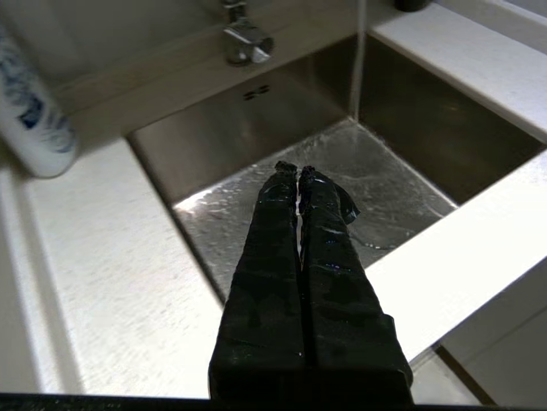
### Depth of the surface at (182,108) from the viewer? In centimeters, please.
Maybe 61.1 centimeters.

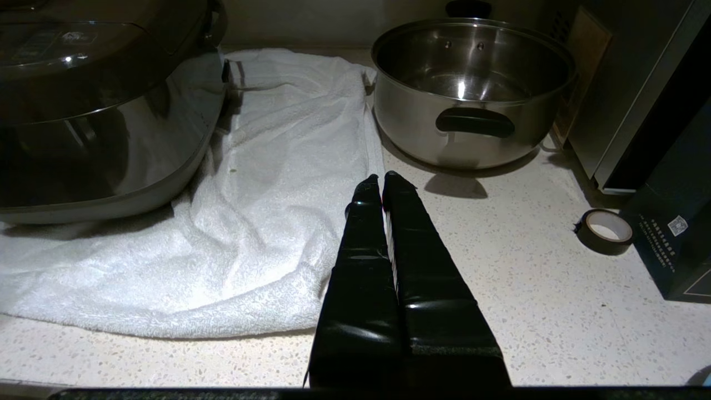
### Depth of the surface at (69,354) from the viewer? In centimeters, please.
Maybe 31.6 centimeters.

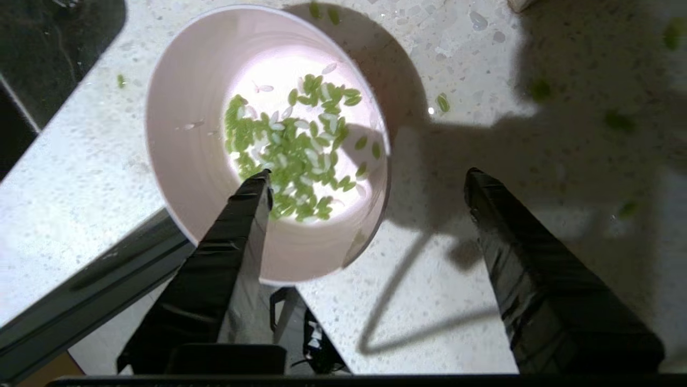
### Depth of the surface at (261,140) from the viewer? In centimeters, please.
Maybe 19.0 centimeters.

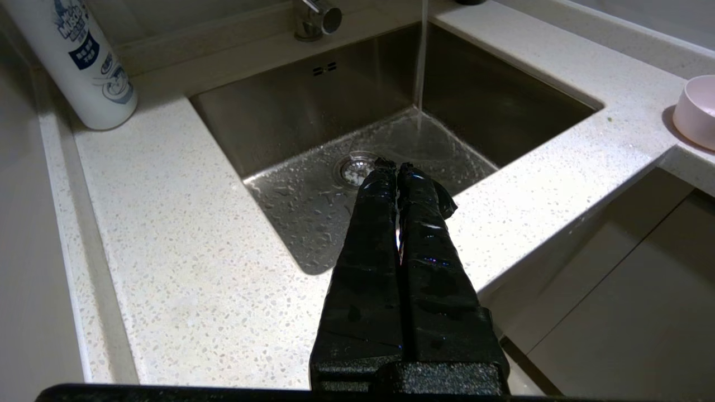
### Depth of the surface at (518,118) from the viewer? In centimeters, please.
Maybe 65.9 centimeters.

